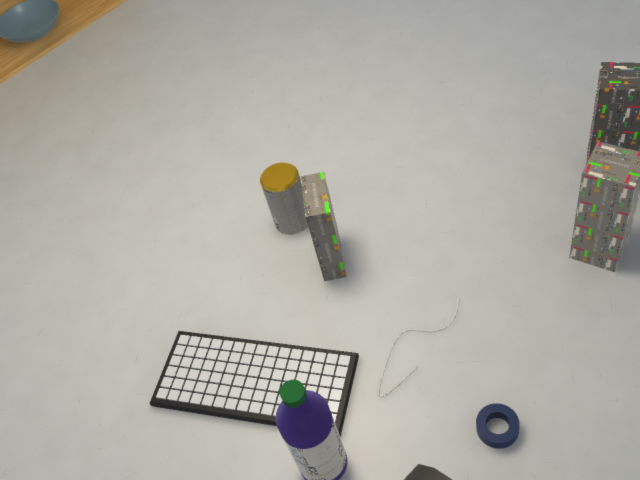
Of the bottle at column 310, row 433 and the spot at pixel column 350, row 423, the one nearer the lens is the bottle at column 310, row 433.
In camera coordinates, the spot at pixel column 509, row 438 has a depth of 97 centimetres.
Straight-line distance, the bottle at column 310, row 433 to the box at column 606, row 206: 52 centimetres.
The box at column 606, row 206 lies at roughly 103 centimetres from the camera.
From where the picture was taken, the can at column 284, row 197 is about 121 centimetres away.
